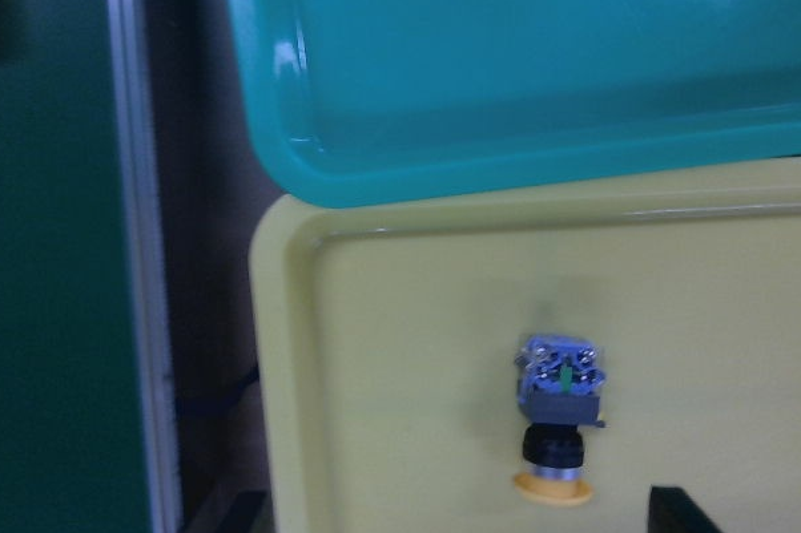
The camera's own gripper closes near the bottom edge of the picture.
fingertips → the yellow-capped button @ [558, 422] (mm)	128
